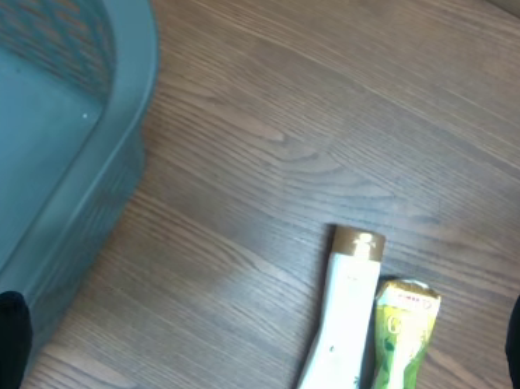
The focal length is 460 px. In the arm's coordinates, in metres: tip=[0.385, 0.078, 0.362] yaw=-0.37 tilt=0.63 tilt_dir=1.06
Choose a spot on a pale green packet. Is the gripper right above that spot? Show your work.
Pale green packet: at (407, 302)
Where the gripper would land: (222, 252)
Offset right in the picture ≈ 0.170 m
Offset up in the picture ≈ -0.043 m
Picture right, in the arm's axes = (cos(yaw), sin(yaw)) = (cos(-0.37), sin(-0.37)) = (0.932, -0.362)
Picture up, in the arm's axes = (-sin(yaw), cos(yaw)) = (0.362, 0.932)
Move = offset right · picture right + offset up · picture up = 0.170 · (0.932, -0.362) + (-0.043) · (0.362, 0.932) = (0.143, -0.102) m
New position = tip + move = (0.385, 0.078) + (0.143, -0.102) = (0.528, -0.024) m
Distance to move = √(0.143² + (-0.102)²) = 0.176 m
Lined up (within 0.02 m)? 0.176 ≥ 0.02, so no
